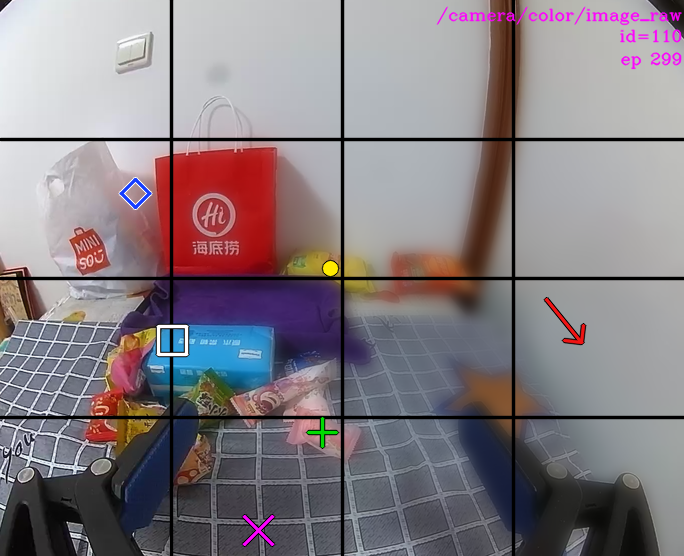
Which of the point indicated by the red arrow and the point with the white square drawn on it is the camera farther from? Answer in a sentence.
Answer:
The point indicated by the red arrow is the farther one.
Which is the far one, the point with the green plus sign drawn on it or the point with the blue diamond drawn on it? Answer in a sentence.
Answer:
The point with the blue diamond drawn on it.
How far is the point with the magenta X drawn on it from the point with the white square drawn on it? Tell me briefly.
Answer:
Somewhere around 0.239m.
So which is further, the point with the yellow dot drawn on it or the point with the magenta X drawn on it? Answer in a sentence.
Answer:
The point with the yellow dot drawn on it is deeper.
